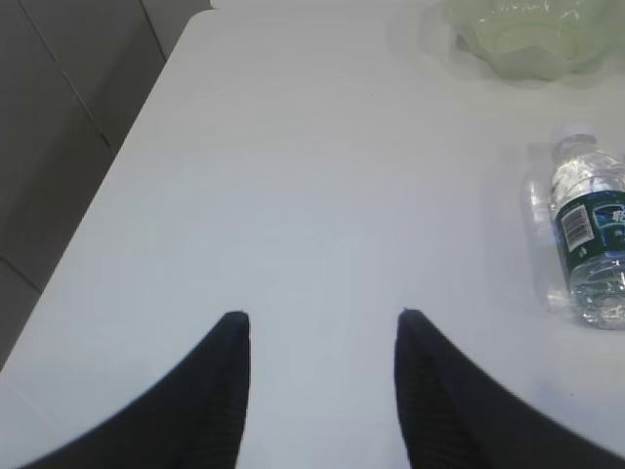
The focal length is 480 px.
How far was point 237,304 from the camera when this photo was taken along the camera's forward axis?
1.278 ft

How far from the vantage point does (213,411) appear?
0.09 meters

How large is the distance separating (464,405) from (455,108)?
0.47 meters

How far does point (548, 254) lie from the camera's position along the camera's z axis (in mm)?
390

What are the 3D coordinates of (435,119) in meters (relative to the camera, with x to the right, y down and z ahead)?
(0.127, -0.103, 0.504)

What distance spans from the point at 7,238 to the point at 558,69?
918 millimetres

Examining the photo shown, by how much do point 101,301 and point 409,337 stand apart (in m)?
0.36

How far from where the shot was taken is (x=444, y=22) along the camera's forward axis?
0.61 metres

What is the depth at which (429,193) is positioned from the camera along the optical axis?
442 mm

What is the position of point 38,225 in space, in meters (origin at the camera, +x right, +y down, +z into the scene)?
(-0.543, 0.013, 0.958)

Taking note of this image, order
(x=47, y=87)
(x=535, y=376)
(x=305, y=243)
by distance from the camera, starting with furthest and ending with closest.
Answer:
(x=47, y=87), (x=305, y=243), (x=535, y=376)

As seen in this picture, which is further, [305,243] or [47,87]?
[47,87]

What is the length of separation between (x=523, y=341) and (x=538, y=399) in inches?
1.60

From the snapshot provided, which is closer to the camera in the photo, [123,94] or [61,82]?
[61,82]

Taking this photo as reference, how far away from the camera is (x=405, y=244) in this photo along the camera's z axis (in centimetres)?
41.0

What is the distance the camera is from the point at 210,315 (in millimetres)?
385

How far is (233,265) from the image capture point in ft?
1.36

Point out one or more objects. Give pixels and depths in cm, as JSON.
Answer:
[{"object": "bottle", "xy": [588, 245], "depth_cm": 33.5}]
